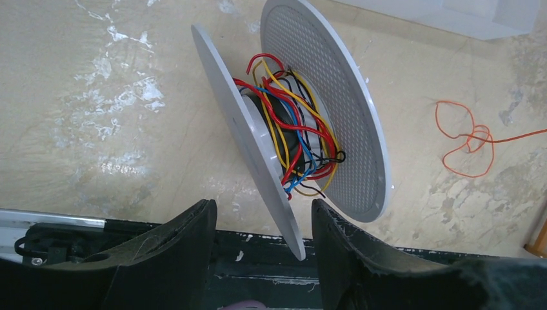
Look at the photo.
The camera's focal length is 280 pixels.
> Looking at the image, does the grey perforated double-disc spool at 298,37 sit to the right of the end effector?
Yes
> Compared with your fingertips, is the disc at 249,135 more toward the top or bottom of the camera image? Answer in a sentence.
The disc at 249,135 is nearer the top of the camera image than the fingertips.
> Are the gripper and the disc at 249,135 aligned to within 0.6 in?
No
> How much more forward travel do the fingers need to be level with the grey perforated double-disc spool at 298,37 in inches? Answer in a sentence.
The gripper's remaining advance to be level with the grey perforated double-disc spool at 298,37 is 4.1 in.
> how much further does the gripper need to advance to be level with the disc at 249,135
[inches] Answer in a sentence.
Along the gripper's pointing direction, the disc at 249,135 lies ahead of the fingertips by 0.9 in.
